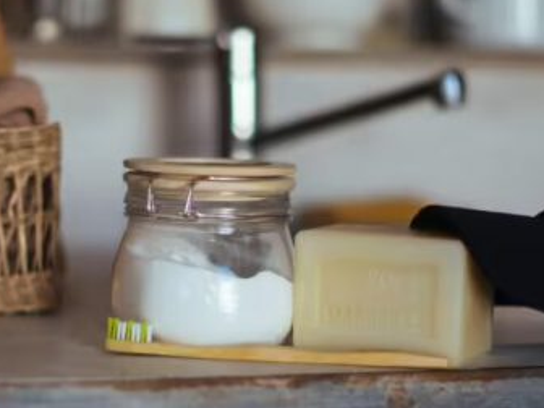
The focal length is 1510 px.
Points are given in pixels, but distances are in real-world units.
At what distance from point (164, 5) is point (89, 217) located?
0.92 ft

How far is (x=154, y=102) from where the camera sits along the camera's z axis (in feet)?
6.12

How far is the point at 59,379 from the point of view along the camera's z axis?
0.76 metres

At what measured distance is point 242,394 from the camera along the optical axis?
0.78m

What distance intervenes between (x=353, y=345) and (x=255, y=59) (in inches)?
34.9

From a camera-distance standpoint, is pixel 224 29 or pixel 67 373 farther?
pixel 224 29

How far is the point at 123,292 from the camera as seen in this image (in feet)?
2.85

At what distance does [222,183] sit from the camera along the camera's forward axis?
0.85 metres

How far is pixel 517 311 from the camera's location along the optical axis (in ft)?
3.68

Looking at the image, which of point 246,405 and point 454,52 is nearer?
point 246,405

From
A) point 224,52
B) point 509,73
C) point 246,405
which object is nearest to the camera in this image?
point 246,405

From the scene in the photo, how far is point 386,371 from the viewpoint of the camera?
0.81m

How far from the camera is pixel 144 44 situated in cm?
176

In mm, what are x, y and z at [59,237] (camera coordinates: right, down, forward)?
(-164, 25, 1159)

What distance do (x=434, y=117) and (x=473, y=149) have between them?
0.07 metres

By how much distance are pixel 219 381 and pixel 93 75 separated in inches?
43.6

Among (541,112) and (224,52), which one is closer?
(224,52)

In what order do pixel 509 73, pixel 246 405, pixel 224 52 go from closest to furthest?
pixel 246 405 → pixel 224 52 → pixel 509 73

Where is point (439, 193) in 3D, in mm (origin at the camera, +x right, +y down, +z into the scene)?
(220, -14, 1992)

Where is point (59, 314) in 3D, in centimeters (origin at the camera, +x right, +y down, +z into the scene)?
(-15, 8, 109)

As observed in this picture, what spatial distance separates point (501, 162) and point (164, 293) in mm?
1233

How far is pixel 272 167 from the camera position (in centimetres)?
87

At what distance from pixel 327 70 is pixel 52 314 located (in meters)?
0.91
